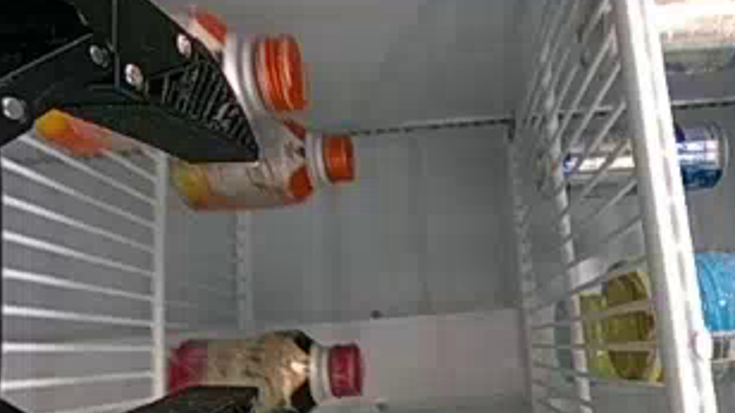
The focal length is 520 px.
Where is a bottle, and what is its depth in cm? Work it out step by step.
Pixel: (306, 161)
Edge pixels: (172, 172), (355, 155)
Apparent size = √((355 - 172)² + (172 - 155)²) = 184 px
True size ≈ 13.3 cm
Depth = focal length · true size / apparent size = 520 · 13.3 / 184 = 37.6 cm
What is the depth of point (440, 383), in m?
0.509
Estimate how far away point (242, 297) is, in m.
0.523
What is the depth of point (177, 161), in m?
0.380
